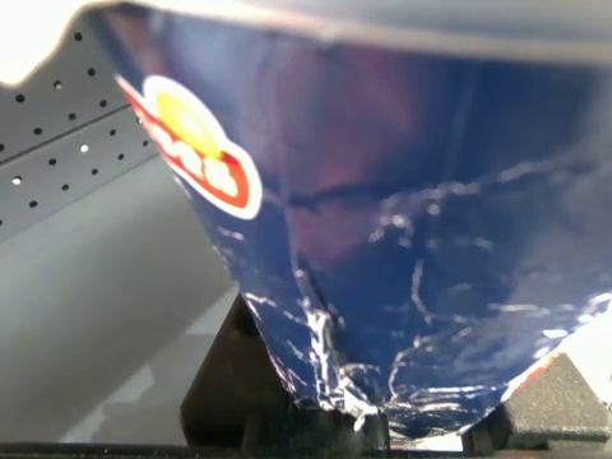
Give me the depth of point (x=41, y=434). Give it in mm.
About 222 mm
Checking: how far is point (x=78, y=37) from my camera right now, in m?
About 0.291 m
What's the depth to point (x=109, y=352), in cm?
About 25.4 cm
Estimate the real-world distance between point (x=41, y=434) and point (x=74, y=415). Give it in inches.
About 0.6 in
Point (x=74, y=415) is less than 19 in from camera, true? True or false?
True
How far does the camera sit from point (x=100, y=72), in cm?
About 31.0 cm
